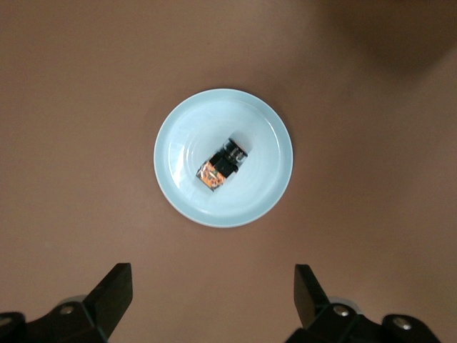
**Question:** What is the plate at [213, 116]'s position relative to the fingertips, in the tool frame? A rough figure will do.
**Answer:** left: 0.01 m, up: 0.12 m and forward: 0.22 m

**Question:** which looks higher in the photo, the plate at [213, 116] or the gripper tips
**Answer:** the plate at [213, 116]

